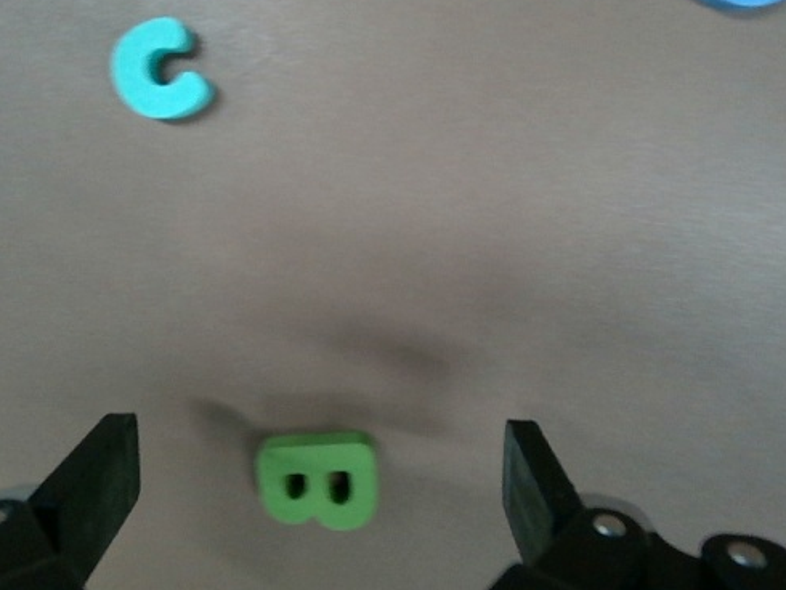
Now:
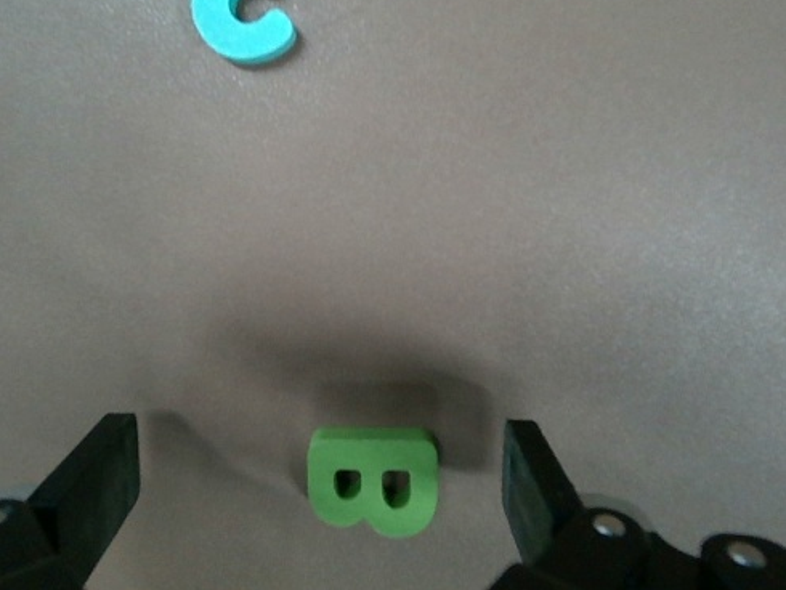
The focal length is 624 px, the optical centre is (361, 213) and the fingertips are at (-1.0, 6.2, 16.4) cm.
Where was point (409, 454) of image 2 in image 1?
[349, 456]
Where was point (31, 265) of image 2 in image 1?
[4, 312]
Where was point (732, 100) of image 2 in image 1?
[620, 109]
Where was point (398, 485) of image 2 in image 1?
[342, 483]
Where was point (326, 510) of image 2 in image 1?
[279, 510]
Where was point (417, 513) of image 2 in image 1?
[360, 508]
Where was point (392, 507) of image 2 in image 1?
[337, 504]
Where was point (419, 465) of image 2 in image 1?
[359, 465]
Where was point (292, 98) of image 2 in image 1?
[216, 146]
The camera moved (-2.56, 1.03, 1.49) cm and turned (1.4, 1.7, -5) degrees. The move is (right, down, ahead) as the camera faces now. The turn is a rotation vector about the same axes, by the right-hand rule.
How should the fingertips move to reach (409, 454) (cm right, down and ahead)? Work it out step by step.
Same point in image 1: (349, 456)
Lens distortion: small
With the camera's turn undone = (349, 456) rotated by (-1.4, -1.7, 5) degrees = (308, 471)
Parallax in x = 308 − 409 = -101 px
Pixels from centre = 308 − 361 = -53 px
Depth = (focal length × move right − pixels from centre × move ahead) / parallax = (624 × (-2.56) − (-53) × 1.49) / (-101) = (-1597.44 − (-78.97)) / (-101) = -1518.47 / (-101) = 15.0 cm
Right of the camera = (x − centre x) × depth / focal length = (409 − 361) × 15.0 / 624 = 1.2 cm
Down from the camera = (y − centre y) × depth / focal length = (454 − 213) × 15.0 / 624 = 5.8 cm
Offset = (right, down, depth) − fingertips = (1.2, 5.8, 15.0) − (-1.0, 6.2, 16.4) = (2.2, -0.4, -1.4) cm
Between the fingers? maybe
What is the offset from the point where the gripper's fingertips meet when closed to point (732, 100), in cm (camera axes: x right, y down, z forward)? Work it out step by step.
Same point in image 1: (620, 109)
Lens distortion: small
With the camera's turn undone = (620, 109) rotated by (-1.4, -1.7, 5) degrees = (605, 148)
Parallax in x = 605 − 732 = -127 px
Pixels from centre = 605 − 361 = 244 px
Depth = (focal length × move right − pixels from centre × move ahead) / parallax = (624 × (-2.56) − 244 × 1.49) / (-127) = (-1597.44 − 363.56) / (-127) = -1961 / (-127) = 15.4 cm
Right of the camera = (x − centre x) × depth / focal length = (732 − 361) × 15.4 / 624 = 9.2 cm
Down from the camera = (y − centre y) × depth / focal length = (100 − 213) × 15.4 / 624 = -2.8 cm
Offset = (right, down, depth) − fingertips = (9.2, -2.8, 15.4) − (-1.0, 6.2, 16.4) = (10.2, -9.0, -1.0) cm
Between the fingers? no
